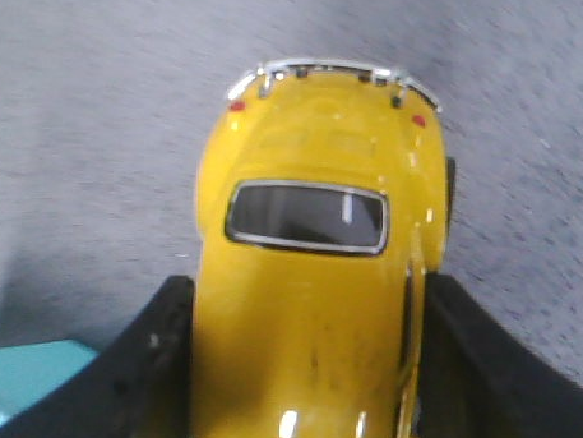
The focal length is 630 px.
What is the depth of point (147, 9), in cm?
34.4
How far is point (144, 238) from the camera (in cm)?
33.4
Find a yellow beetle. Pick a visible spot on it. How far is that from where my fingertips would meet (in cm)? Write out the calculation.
Where the fingertips would meet: at (306, 354), depth ≈ 11.6 cm
Yellow beetle: at (323, 194), depth ≈ 9.8 cm
Forward = object depth − fingertip depth = 9.8 − 11.6 = -1.8 cm
Right of the fingertips ≈ 0.3 cm
Down from the fingertips ≈ -3.0 cm
Total distance = √(forward² + right² + down²) = √((-1.8)² + 0.3² + (-3.0)²) = 3.5 cm
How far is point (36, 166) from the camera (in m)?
0.36
